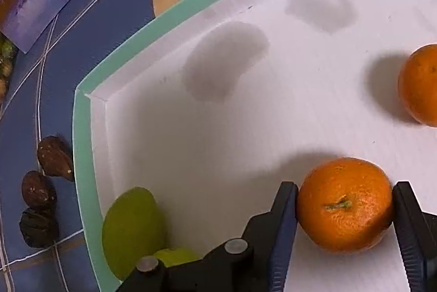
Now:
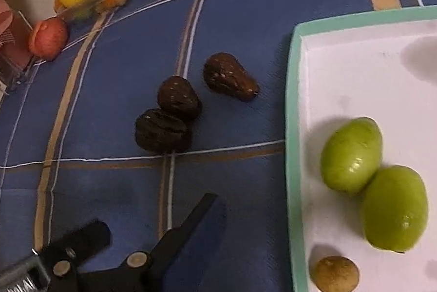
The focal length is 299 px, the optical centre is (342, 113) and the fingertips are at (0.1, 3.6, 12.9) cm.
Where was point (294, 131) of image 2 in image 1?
[93, 215]
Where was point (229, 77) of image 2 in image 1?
[51, 164]
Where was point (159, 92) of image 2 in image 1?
[23, 192]
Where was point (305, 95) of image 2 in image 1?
[107, 161]
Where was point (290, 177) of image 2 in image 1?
[95, 267]
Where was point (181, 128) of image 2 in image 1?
[44, 224]
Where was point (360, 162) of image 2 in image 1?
[122, 250]
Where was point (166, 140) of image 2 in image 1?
[40, 238]
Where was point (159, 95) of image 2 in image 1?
[24, 196]
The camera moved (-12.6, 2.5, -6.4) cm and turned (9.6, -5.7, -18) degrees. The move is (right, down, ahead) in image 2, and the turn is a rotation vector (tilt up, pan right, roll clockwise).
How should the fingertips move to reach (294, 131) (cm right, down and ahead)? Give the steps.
Same point in image 1: (93, 215)
Lens distortion: too large to triangulate
Estimated depth ≈ 19.7 cm
Right of the camera = (x - centre x) × depth / focal length = (294 - 342) × 19.7 / 299 = -3.2 cm
Down from the camera = (y - centre y) × depth / focal length = (131 - 113) × 19.7 / 299 = 1.2 cm
From the fingertips = (right, down, depth) - fingertips = (-3.2, 1.2, 19.7) - (0.1, 3.6, 12.9) = (-3.3, -2.4, 6.8) cm
Would closing now pinch that exact spot? no
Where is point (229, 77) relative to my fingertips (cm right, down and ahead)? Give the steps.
Same point in image 1: (51, 164)
Lens distortion: too large to triangulate
Estimated depth ≈ 23.1 cm
Right of the camera ≈ -9.2 cm
Down from the camera ≈ -3.0 cm
From the fingertips = (right, down, depth) - fingertips = (-9.2, -3.0, 23.1) - (0.1, 3.6, 12.9) = (-9.3, -6.6, 10.2) cm
Would closing now pinch that exact spot? no
